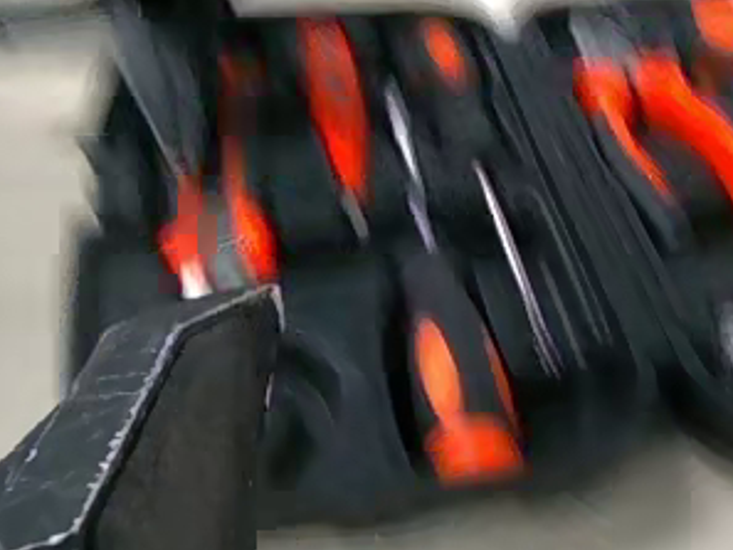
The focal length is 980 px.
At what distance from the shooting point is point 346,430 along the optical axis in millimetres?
252

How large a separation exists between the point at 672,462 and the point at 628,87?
0.162 meters

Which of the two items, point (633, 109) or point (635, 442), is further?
point (633, 109)

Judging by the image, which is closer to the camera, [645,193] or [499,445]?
[499,445]

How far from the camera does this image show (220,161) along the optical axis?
1.074 feet

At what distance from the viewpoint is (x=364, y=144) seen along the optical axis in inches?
13.39

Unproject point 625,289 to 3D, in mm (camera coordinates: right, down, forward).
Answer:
(75, 4, 278)

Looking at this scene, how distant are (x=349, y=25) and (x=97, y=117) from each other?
100 millimetres

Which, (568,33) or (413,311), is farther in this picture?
(568,33)

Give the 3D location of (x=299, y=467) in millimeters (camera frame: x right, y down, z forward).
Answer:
(-16, 47, 243)

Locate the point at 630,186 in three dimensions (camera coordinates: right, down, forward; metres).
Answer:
(0.087, -0.030, 0.315)

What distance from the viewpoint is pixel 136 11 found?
12.99 inches

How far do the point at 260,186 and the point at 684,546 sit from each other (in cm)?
17.1

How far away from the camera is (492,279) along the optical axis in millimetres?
295

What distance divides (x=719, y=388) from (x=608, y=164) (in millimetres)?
105

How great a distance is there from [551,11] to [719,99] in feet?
0.288

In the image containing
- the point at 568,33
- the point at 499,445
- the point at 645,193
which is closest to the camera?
the point at 499,445

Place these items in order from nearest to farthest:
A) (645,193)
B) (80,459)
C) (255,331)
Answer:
(80,459), (255,331), (645,193)

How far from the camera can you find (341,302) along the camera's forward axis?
0.287 metres

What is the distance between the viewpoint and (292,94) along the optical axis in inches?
13.99

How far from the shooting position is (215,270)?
289 millimetres

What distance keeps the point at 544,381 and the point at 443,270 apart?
0.170ft

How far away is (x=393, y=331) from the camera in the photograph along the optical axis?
0.918 feet
